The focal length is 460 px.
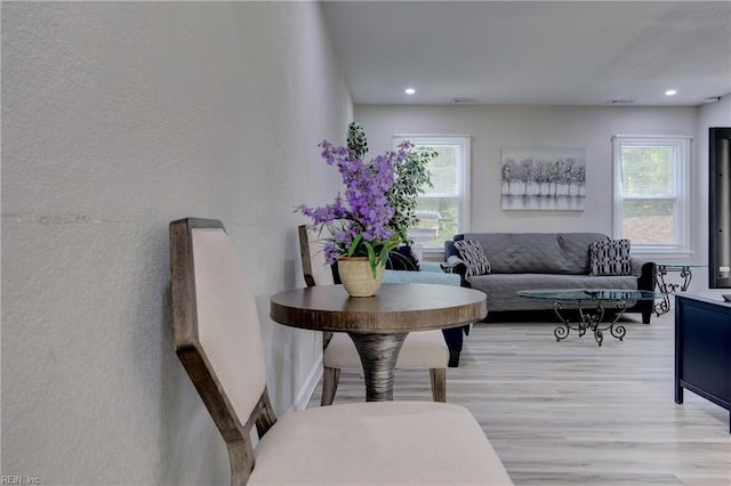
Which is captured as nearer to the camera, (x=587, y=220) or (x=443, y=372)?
(x=443, y=372)

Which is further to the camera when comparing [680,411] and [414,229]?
[414,229]

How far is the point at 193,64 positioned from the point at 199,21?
0.13m

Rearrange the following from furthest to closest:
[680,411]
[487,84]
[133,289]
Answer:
[487,84]
[680,411]
[133,289]

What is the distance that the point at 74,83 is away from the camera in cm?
66

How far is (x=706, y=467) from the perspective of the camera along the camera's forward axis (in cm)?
190

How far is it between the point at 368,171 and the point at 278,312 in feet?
1.71

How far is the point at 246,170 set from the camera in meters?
1.52

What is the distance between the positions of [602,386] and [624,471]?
1.20 metres

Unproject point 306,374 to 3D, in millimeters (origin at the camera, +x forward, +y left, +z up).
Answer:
(2738, 348, -780)

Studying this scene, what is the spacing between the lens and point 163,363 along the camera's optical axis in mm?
920

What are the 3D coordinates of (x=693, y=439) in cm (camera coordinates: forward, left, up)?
(216, -154, -92)

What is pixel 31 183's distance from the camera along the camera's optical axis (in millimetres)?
576

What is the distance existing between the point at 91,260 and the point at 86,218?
0.06 metres

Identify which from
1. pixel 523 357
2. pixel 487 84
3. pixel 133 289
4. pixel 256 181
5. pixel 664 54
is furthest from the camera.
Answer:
pixel 487 84

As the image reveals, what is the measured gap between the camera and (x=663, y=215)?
6430 millimetres

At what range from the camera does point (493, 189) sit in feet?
21.0

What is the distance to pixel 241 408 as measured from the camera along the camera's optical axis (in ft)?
2.93

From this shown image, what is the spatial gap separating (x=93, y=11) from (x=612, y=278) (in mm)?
5481

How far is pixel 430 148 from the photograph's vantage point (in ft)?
21.0

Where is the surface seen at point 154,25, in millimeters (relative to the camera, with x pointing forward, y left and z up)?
(899, 409, 423)

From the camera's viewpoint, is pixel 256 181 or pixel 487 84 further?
pixel 487 84

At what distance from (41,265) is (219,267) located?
40cm
